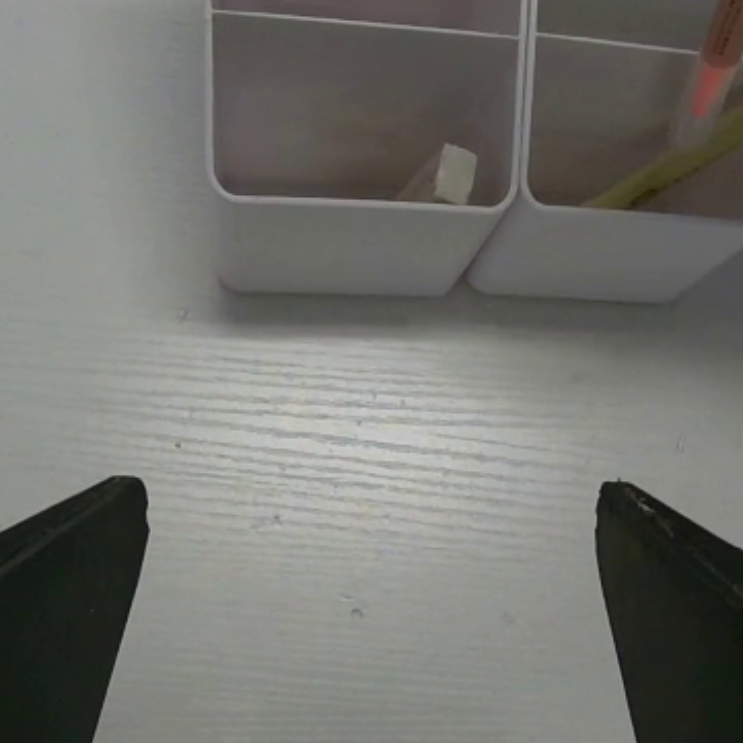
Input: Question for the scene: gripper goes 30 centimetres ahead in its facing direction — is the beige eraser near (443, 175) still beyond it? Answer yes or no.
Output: no
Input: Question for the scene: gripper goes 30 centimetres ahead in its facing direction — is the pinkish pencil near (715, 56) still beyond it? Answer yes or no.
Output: no
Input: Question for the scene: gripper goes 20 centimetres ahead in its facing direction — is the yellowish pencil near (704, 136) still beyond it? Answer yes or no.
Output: no
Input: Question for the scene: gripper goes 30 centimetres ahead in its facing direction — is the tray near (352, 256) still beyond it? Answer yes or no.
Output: no
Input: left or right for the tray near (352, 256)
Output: left
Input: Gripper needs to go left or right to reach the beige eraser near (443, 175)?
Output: right
